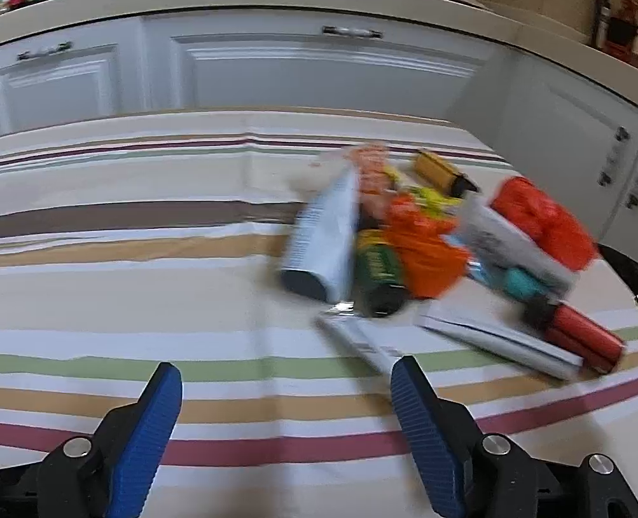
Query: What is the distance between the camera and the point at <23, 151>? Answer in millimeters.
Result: 339 millimeters
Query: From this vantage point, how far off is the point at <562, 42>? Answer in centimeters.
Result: 58.7 centimeters
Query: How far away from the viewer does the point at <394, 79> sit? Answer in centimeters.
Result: 75.5 centimeters
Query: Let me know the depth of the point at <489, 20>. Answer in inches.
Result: 26.5 inches
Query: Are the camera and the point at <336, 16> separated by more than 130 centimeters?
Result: nope
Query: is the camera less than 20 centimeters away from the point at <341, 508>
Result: yep
